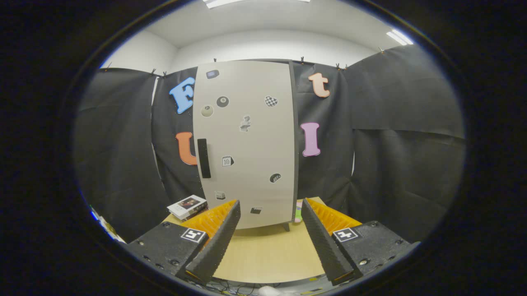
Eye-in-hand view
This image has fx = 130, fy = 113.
how wide is the tall pale shoe cabinet at (251, 139), more than 6.1 inches? (Y/N)
=> Y.
How far back from the lens is the black vertical handle at (204, 158)? Tell me briefly.
=> Around 17.8 inches.
